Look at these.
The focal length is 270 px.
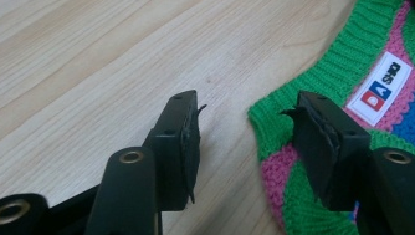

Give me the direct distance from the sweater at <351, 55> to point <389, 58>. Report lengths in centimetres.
1.9 cm.
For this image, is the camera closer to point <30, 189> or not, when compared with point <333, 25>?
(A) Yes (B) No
(A)
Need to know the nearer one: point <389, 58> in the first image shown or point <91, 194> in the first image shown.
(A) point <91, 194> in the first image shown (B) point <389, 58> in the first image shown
(A)
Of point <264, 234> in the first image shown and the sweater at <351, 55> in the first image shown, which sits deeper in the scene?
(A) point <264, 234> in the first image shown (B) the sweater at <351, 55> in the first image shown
(B)
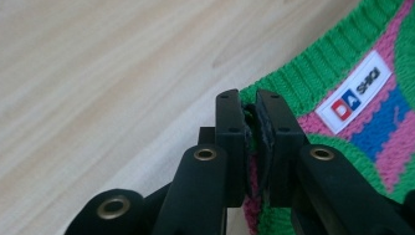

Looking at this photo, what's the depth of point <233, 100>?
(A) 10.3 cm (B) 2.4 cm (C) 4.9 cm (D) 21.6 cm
(A)
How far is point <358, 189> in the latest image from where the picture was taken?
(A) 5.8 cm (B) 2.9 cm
(A)
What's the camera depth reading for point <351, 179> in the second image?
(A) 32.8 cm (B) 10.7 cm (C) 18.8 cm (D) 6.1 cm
(D)
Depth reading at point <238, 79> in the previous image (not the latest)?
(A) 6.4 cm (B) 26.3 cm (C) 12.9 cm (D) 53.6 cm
(C)
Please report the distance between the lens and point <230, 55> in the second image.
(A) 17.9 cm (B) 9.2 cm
(A)
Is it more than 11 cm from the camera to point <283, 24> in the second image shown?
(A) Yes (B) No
(A)
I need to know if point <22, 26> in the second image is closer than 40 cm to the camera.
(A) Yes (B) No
(A)
